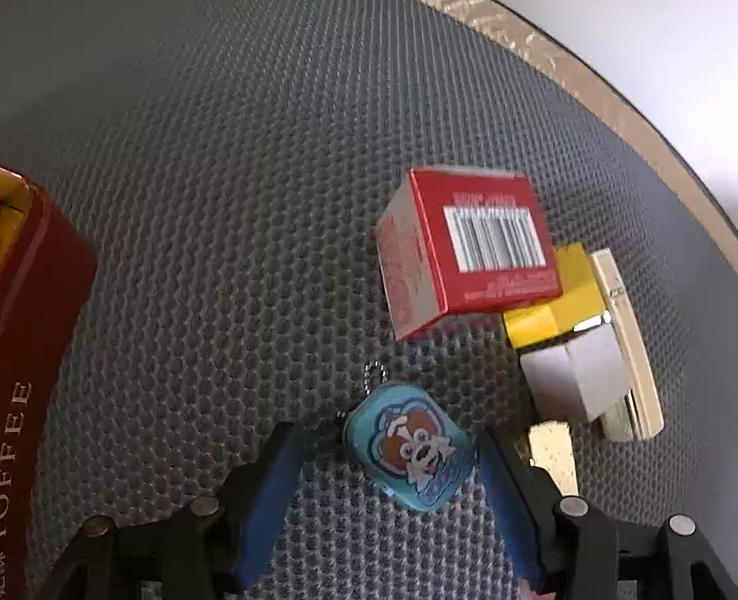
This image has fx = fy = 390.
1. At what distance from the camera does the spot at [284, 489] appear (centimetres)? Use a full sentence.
Along the camera's viewing axis, the spot at [284, 489] is 9.3 cm out.
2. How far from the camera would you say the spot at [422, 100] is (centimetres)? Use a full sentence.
The spot at [422, 100] is at a depth of 18.7 cm.
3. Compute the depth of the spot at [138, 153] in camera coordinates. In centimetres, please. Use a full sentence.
The distance from the camera to the spot at [138, 153] is 14.5 cm.
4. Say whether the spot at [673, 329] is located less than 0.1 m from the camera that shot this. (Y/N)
N
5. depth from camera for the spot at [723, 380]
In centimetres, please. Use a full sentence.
From where the picture was taken, the spot at [723, 380] is about 18.6 cm away.
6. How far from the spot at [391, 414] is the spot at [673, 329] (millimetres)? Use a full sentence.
The actual distance between the spot at [673, 329] and the spot at [391, 414] is close to 191 mm.
